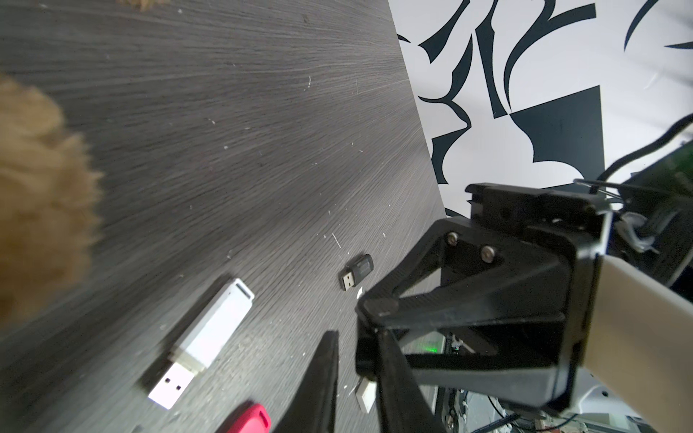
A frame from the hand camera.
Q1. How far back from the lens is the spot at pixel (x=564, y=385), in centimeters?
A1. It's 10.8 cm away.

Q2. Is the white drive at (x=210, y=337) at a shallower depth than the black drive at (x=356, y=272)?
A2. Yes.

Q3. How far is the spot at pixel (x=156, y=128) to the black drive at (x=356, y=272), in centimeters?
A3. Around 17.6 cm, point to point.

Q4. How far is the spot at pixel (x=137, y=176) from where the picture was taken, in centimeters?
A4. Somewhere near 10.8 cm.

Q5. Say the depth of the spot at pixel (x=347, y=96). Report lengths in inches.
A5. 10.8 in.

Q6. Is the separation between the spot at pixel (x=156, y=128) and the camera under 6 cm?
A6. No.

